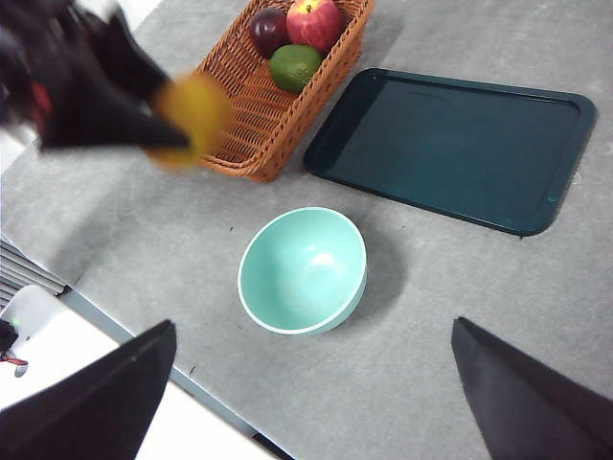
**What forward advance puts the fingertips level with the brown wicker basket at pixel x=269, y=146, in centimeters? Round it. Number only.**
35

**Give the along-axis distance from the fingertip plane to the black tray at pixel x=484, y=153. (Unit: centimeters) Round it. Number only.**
32

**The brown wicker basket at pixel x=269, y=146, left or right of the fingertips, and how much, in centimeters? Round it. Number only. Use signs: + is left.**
+5

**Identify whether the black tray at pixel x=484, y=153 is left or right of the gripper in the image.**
right

